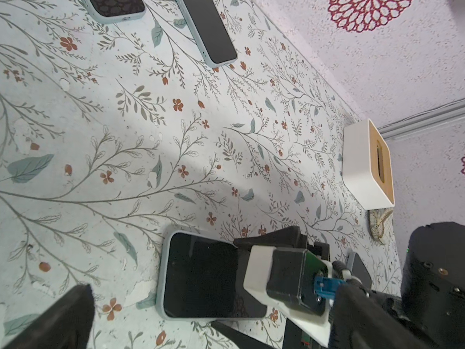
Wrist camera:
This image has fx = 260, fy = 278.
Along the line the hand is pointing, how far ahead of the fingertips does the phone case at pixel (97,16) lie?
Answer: Looks like 24.6 cm.
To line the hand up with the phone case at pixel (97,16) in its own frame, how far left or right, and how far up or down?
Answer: Move 11.8 cm to the left and 8.3 cm up.
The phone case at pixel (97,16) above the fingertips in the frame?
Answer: Yes.
